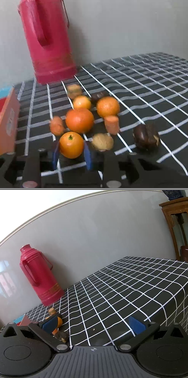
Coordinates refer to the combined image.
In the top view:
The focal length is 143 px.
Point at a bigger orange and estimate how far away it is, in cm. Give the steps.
Position in the image: (79, 120)
Endpoints: (65, 121), (94, 121)
Size in the image = 94 - 65 = 29 px
Real size ≈ 4.2 cm
Depth = focal length × real size / size in the image = 143 × 4.2 / 29 = 20.7 cm
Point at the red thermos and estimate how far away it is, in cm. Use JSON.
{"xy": [48, 33], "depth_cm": 36.1}
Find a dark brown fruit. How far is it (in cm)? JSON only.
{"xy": [146, 137], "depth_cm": 15.2}
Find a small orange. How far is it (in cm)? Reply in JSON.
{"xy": [71, 144], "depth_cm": 14.0}
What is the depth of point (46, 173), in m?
0.16
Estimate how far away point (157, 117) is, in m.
0.21
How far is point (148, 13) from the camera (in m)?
0.50
